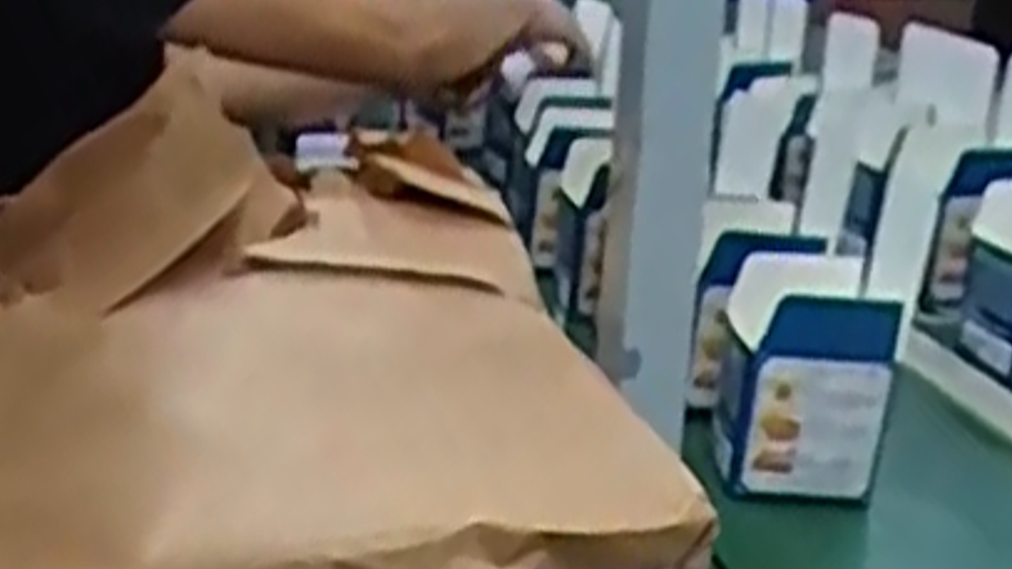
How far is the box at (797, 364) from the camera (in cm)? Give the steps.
Edges: (808, 256), (809, 499)
True size ≈ 14.4 cm
Size in pixels = sqrt((809 - 808)^2 + (499 - 256)^2) = 243 px
Focal length ≈ 1490 px
Depth = focal length * true size / size in pixels = 1490 * 14.4 / 243 = 88.3 cm
